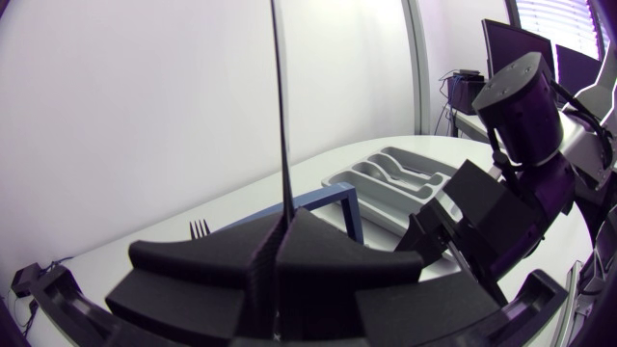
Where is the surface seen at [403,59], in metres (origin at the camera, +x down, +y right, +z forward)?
(-0.544, 0.576, 1.026)

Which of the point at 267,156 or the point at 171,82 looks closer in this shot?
the point at 171,82

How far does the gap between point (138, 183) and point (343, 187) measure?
0.60m

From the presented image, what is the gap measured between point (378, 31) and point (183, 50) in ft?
2.83

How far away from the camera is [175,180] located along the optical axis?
22.76 inches

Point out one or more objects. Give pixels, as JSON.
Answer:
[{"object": "knife", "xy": [281, 115]}, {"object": "grey drawer organizer", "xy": [395, 178]}]

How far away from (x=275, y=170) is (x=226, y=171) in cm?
17.8

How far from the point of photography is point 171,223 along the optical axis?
21.46 inches

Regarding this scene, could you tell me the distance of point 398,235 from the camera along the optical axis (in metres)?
0.37

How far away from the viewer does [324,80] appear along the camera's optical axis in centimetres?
78.9

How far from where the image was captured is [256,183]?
2.283 feet

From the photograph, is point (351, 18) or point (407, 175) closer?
point (407, 175)

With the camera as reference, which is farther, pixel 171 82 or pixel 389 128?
pixel 389 128

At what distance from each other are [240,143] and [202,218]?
0.26 meters

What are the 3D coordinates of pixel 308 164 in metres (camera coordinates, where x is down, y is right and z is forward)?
(0.025, 0.033, 0.763)

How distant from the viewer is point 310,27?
701mm

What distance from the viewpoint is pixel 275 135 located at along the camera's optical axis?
733 mm

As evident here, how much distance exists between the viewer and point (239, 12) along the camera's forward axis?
55.1cm
